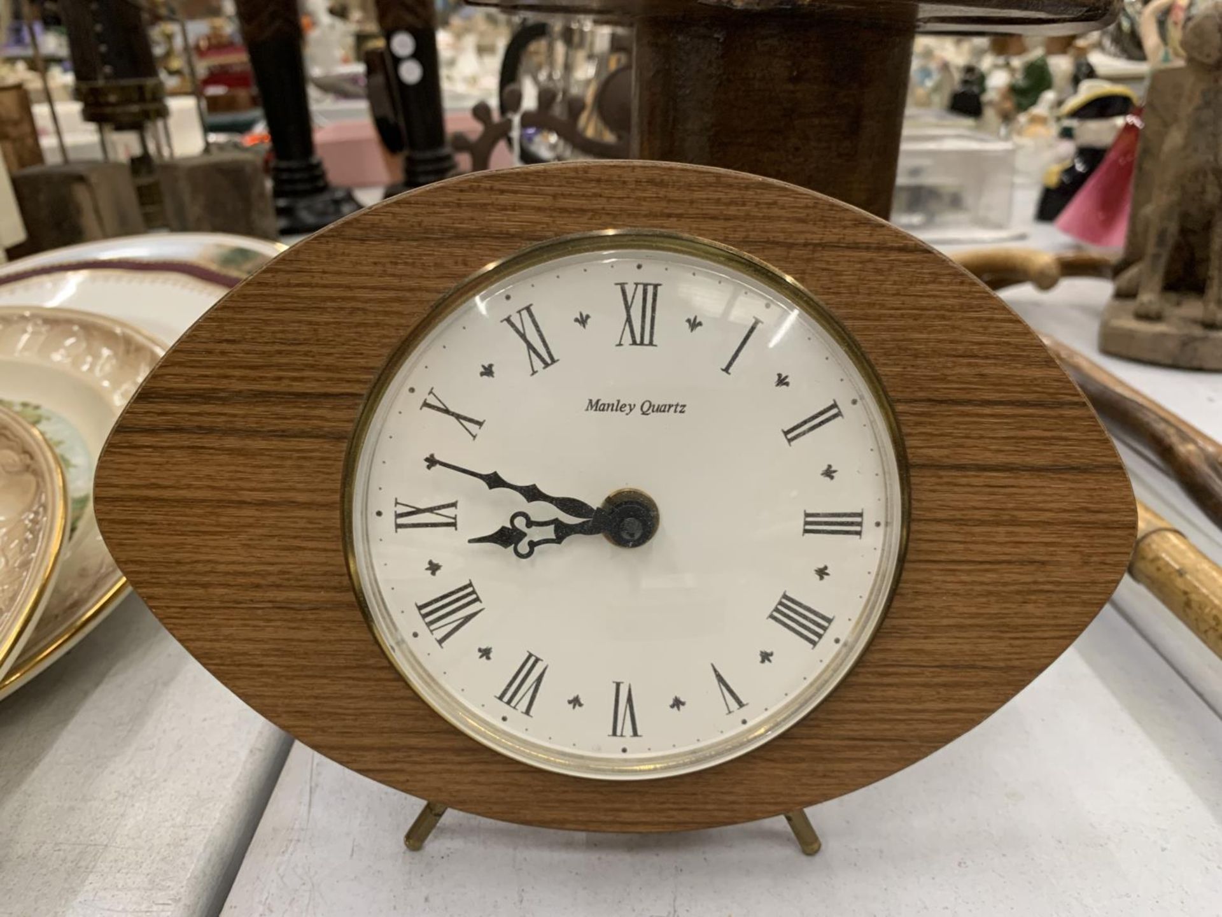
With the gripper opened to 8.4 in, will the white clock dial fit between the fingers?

yes

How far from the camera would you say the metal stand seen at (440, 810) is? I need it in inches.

11.2 in

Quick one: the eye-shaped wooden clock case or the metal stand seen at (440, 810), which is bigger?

the eye-shaped wooden clock case

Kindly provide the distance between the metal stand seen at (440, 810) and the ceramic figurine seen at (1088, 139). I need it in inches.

21.7 in

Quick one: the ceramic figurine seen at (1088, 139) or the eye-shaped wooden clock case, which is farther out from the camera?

the ceramic figurine

